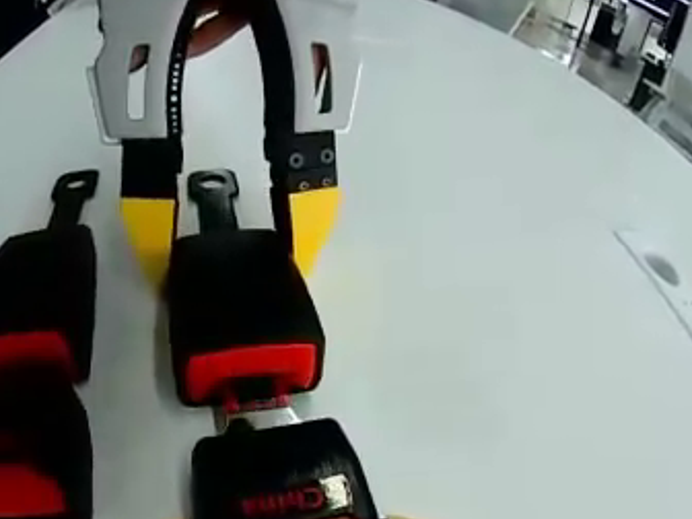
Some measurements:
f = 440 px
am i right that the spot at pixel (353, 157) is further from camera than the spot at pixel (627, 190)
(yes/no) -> no
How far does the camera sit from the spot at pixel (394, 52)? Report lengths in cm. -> approximately 55.7 cm
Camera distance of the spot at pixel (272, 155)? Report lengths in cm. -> approximately 17.3 cm
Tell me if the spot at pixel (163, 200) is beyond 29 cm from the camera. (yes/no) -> no
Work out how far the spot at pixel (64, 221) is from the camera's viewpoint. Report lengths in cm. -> approximately 19.7 cm
